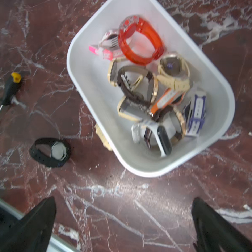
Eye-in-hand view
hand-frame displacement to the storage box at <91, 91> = 5.5 cm to the left, then 2.3 cm up, then 18.6 cm forward
